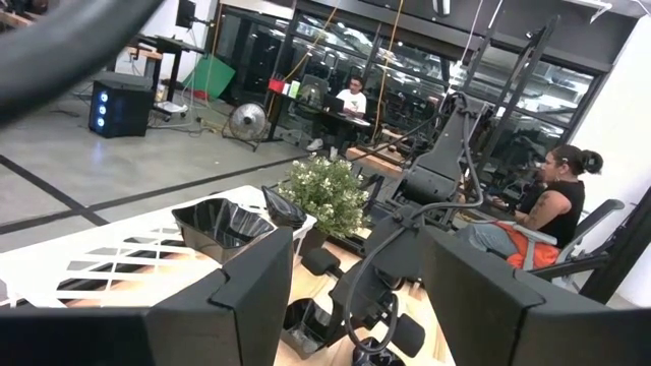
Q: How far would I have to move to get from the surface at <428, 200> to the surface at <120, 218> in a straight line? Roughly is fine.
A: 2.1 m
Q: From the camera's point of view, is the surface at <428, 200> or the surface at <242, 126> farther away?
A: the surface at <242, 126>
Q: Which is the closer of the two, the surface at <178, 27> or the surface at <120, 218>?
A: the surface at <120, 218>
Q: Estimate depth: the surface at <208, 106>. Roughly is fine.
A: 4.8 m
